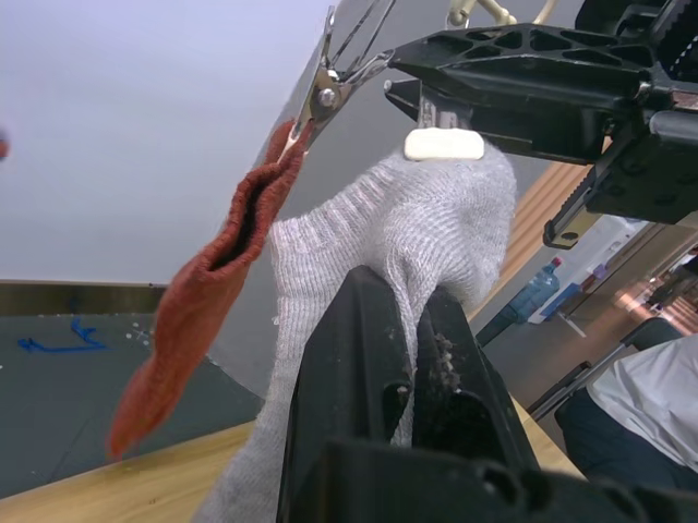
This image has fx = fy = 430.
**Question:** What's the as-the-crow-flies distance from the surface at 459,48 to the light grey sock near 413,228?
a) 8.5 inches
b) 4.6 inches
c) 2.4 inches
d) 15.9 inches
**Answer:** c

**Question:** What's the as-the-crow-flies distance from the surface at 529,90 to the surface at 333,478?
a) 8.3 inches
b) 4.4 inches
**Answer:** b

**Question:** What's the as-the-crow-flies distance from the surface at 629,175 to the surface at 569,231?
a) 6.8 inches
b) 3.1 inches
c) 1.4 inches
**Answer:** c

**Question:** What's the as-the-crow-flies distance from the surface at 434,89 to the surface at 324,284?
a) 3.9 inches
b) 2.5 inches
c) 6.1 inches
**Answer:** b

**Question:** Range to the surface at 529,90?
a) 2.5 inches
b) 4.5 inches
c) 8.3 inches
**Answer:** b

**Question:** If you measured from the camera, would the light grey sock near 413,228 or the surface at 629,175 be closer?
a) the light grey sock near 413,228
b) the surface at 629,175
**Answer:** a

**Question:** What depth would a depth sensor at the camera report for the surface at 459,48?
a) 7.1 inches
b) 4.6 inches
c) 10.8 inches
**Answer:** b

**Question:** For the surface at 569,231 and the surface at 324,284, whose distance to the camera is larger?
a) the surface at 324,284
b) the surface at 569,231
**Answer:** b

